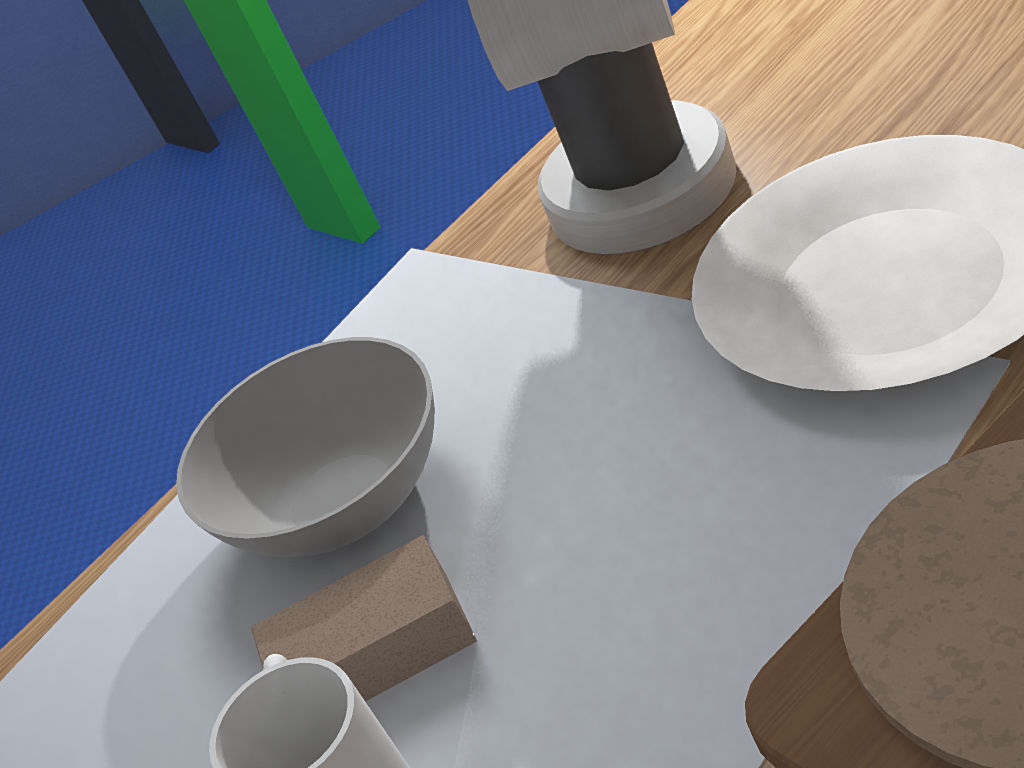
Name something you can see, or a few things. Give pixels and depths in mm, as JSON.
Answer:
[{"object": "plate", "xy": [871, 266], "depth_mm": 884}, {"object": "bowl", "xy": [311, 448], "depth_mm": 934}]

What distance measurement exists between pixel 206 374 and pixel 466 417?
68.17 inches

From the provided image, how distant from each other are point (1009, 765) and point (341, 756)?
14.69 inches

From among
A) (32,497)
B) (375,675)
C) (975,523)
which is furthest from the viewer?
(32,497)

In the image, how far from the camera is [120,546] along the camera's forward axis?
0.947 metres

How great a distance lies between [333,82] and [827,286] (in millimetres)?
2488

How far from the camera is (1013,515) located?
0.359 metres

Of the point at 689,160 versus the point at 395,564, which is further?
the point at 689,160

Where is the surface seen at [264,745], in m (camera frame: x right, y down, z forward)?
(-0.113, 0.165, 0.690)

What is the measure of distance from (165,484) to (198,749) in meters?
1.640

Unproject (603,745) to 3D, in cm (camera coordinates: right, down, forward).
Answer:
(4.3, 16.9, 70.6)

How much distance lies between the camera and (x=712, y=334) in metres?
0.860

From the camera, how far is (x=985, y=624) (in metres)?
0.340

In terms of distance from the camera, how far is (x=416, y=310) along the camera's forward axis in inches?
40.20

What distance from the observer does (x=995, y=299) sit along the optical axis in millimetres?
826

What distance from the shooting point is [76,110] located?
3.183m

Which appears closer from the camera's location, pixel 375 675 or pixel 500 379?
pixel 375 675

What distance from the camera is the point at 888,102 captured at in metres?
1.009
